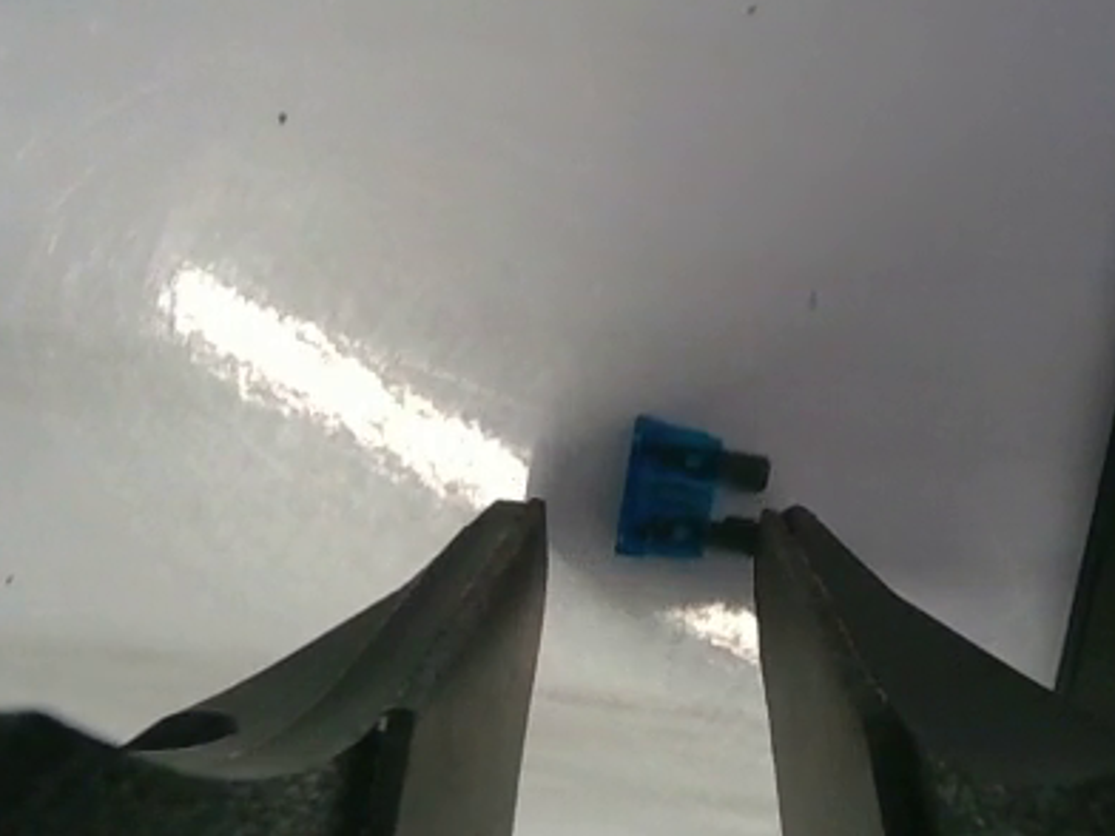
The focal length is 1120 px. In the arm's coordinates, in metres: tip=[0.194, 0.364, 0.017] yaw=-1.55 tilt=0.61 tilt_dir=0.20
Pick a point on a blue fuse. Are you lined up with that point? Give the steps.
Blue fuse: at (678, 470)
Going straight down, the gripper lands at: (634, 514)
Error right in the image ≈ 0.006 m
Error up in the image ≈ 0.007 m
Image right, in the arm's axes = (cos(yaw), sin(yaw)) = (cos(-1.55), sin(-1.55)) = (0.021, -1.000)
Image up, in the arm's axes = (-sin(yaw), cos(yaw)) = (1.000, 0.021)
Move = error right × image right + error up × image up = 0.006 × (0.021, -1.000) + 0.007 × (1.000, 0.021) = (0.007, -0.006) m
Target = tip + move = (0.194, 0.364) + (0.007, -0.006) = (0.201, 0.358) m
Length of the move = √(0.007² + (-0.006)²) = 0.009 m
Lined up (within 0.02 m)? 0.009 < 0.02, so yes
